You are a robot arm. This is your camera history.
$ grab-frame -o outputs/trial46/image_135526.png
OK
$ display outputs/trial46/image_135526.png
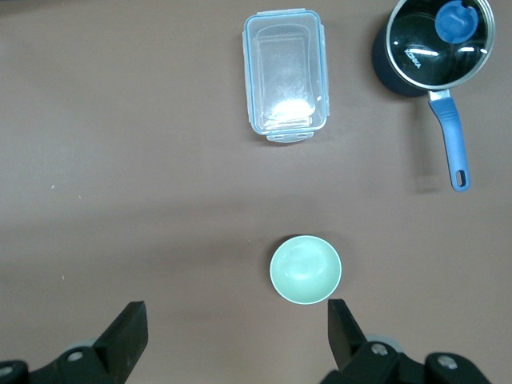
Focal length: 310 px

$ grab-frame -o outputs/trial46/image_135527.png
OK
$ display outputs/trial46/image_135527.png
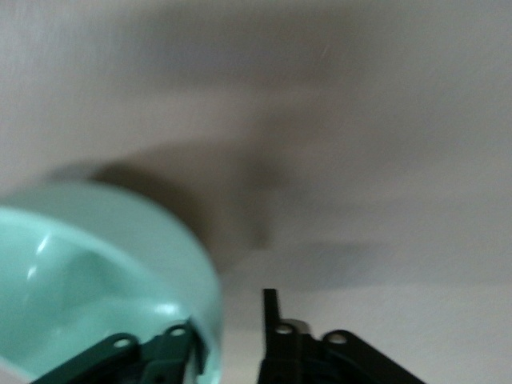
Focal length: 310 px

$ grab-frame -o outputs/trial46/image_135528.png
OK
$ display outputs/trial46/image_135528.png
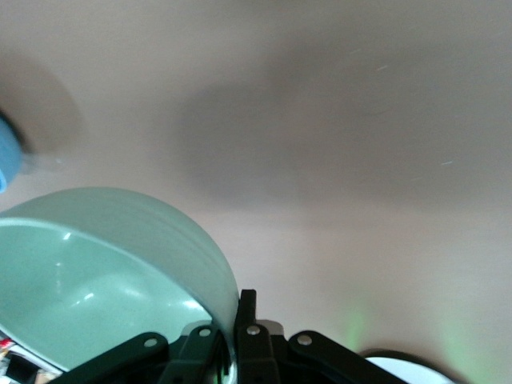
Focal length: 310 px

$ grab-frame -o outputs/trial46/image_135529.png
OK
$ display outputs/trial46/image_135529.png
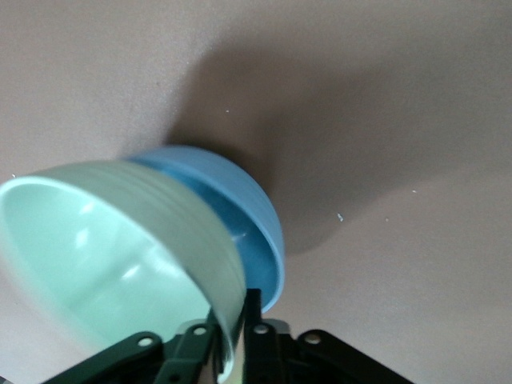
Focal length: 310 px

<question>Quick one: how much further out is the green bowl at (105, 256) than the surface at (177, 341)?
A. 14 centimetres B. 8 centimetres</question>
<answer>B</answer>
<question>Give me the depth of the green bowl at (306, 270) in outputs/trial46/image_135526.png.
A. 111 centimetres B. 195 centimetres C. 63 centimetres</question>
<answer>C</answer>
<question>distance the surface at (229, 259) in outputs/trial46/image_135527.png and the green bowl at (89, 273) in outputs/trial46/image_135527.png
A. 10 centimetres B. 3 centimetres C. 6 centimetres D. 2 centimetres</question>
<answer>A</answer>
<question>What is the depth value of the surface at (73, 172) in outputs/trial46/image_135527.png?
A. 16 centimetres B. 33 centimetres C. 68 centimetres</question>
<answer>A</answer>
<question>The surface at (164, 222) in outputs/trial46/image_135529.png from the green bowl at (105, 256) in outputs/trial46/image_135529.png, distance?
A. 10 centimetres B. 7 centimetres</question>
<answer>A</answer>
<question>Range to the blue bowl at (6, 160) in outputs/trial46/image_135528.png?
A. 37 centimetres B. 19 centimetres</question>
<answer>A</answer>
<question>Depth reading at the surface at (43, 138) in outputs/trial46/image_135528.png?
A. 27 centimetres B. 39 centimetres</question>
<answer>B</answer>
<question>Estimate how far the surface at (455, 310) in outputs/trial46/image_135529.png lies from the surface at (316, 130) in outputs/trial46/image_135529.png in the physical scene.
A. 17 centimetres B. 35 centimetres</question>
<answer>A</answer>
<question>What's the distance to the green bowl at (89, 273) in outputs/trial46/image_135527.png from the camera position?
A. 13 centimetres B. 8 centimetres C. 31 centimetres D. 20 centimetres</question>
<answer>D</answer>
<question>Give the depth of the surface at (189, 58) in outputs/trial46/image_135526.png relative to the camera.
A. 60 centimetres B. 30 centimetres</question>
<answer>A</answer>
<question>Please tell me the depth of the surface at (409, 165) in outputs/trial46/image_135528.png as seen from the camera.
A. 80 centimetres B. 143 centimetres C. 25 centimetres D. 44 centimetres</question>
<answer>C</answer>
